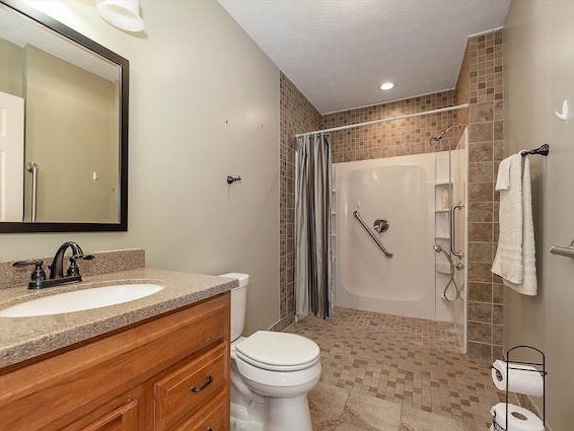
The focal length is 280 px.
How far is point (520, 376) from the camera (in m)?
1.107
